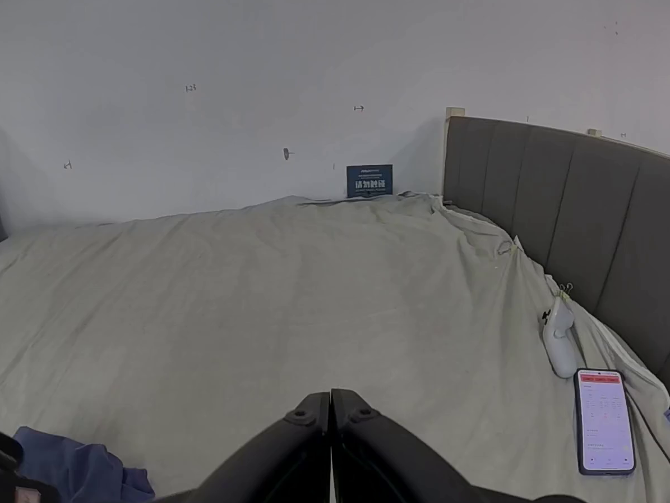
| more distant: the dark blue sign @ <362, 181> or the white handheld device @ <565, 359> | The dark blue sign |
